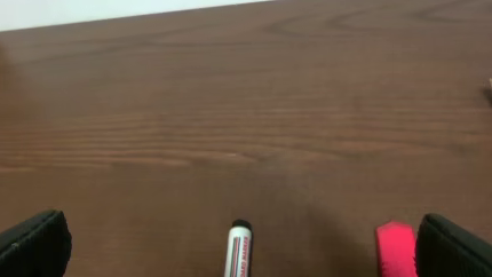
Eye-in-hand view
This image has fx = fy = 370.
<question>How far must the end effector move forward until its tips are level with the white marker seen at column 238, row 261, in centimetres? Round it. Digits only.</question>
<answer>10</answer>
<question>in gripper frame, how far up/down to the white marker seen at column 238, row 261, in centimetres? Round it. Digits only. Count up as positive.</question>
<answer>-13</answer>
